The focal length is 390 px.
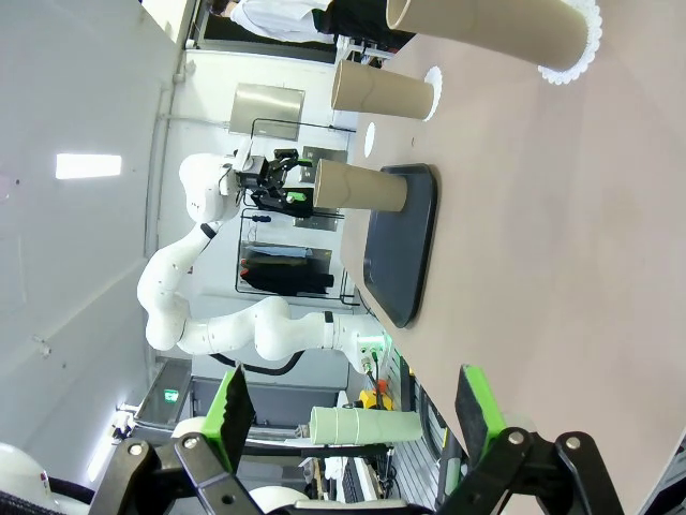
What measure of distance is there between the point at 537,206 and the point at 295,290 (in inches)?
165.41

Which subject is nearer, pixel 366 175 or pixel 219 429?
pixel 219 429

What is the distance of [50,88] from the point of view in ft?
5.843

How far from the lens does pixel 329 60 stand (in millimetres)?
4431

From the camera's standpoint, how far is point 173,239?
4391 millimetres

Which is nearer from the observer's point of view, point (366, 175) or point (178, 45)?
point (366, 175)

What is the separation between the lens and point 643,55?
0.185 meters

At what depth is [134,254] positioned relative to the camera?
380.8 centimetres

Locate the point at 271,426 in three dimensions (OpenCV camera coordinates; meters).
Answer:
(-1.037, 2.143, 4.876)

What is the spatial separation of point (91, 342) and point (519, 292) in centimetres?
348.1

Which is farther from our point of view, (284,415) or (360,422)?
(284,415)

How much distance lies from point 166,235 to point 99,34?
2.627 metres

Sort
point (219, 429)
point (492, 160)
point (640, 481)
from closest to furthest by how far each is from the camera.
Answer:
point (219, 429), point (640, 481), point (492, 160)

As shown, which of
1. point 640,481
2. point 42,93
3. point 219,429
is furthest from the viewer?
point 42,93

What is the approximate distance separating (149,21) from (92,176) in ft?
5.857

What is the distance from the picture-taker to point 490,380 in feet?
1.202

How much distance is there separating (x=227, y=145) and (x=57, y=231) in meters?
2.539

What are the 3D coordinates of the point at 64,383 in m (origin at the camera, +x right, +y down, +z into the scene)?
(-2.151, 0.881, 2.300)

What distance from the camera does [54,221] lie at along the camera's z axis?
2.136m

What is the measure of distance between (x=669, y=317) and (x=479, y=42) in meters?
0.240

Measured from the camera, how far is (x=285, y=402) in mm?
4878

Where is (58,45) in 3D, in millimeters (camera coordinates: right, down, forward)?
(-1876, -1430, 1701)

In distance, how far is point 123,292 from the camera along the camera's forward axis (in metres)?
3.531
